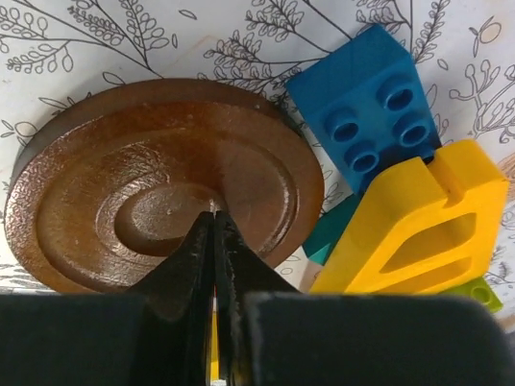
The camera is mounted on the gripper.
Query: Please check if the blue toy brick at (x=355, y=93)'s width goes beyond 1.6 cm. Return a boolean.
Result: true
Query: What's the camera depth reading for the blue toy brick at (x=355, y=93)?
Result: About 11.1 cm.
